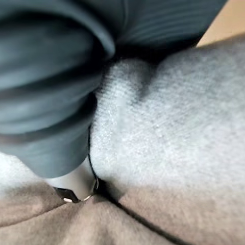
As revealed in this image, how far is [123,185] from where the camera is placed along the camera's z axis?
7.0 centimetres

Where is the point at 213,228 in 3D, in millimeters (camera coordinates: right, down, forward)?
(29, 33, 48)

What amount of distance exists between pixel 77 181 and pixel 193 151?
55 millimetres

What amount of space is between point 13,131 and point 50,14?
1.35 inches

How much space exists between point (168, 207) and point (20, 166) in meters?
0.079

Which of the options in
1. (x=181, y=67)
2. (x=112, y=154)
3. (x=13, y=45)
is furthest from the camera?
(x=112, y=154)

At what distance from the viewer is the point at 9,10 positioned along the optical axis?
0.029 metres

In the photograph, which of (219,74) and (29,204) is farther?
(29,204)

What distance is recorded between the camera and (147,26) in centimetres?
5.2

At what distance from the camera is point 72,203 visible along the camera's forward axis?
0.083m

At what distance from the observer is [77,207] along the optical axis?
80mm

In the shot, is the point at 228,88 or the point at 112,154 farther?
the point at 112,154

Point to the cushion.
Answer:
(198, 132)

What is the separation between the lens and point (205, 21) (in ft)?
0.228

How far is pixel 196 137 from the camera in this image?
0.062m

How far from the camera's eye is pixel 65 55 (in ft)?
0.130

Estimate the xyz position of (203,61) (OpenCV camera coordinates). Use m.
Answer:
(0.024, -0.018, 0.049)

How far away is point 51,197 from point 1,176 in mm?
31

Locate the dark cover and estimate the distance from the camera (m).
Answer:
(41, 101), 0.041 m
